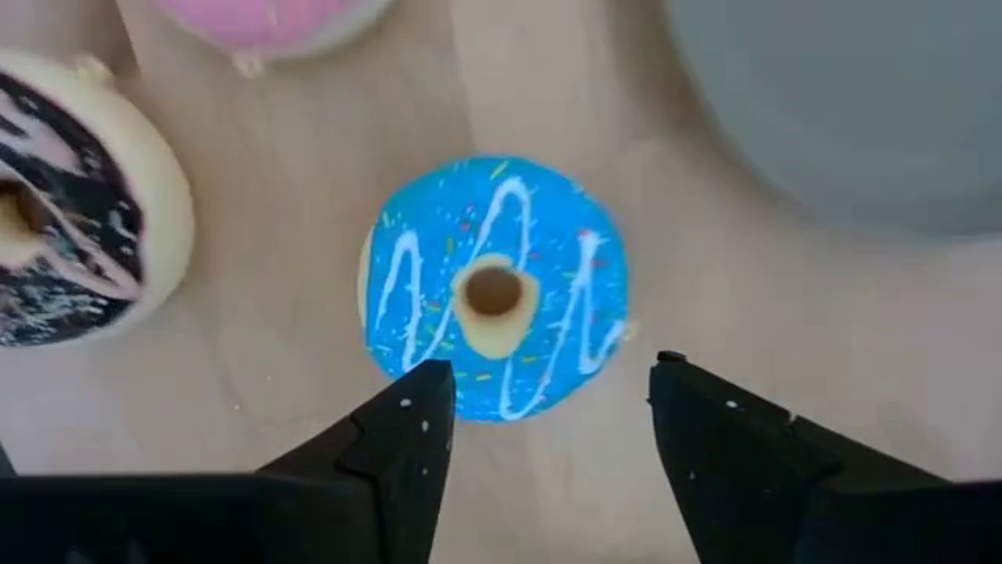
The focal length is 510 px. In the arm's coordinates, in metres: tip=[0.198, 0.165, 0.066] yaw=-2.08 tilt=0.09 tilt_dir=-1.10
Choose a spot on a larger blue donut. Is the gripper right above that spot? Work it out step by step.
Larger blue donut: at (493, 290)
Going straight down, the gripper lands at: (528, 300)
Gap right in the picture: about -0.011 m
Gap up in the picture: about 0.001 m
Picture right, in the arm's axes = (cos(yaw), sin(yaw)) = (cos(-2.08), sin(-2.08)) = (-0.487, -0.873)
Picture up, in the arm's axes = (-sin(yaw), cos(yaw)) = (0.873, -0.487)
Move = gap right * picture right + gap up * picture up = -0.011 * (-0.487, -0.873) + 0.001 * (0.873, -0.487) = (0.006, 0.009) m
New position = tip + move = (0.198, 0.165) + (0.006, 0.009) = (0.204, 0.174) m
Distance to move = sqrt(0.006^2 + 0.009^2) = 0.011 m
Lined up (within 0.02 m)? 0.011 < 0.02, so yes
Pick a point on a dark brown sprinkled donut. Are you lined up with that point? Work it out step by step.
Dark brown sprinkled donut: at (57, 204)
Going straight down, the gripper lands at: (528, 300)
Gap right in the picture: about -0.134 m
Gap up in the picture: about 0.031 m
Picture right, in the arm's axes = (cos(yaw), sin(yaw)) = (cos(-2.08), sin(-2.08)) = (-0.487, -0.873)
Picture up, in the arm's axes = (-sin(yaw), cos(yaw)) = (0.873, -0.487)
Move = gap right * picture right + gap up * picture up = -0.134 * (-0.487, -0.873) + 0.031 * (0.873, -0.487) = (0.092, 0.102) m
New position = tip + move = (0.198, 0.165) + (0.092, 0.102) = (0.290, 0.267) m
Distance to move = sqrt(0.092^2 + 0.102^2) = 0.137 m
Lined up (within 0.02 m)? 0.137 >= 0.02, so no
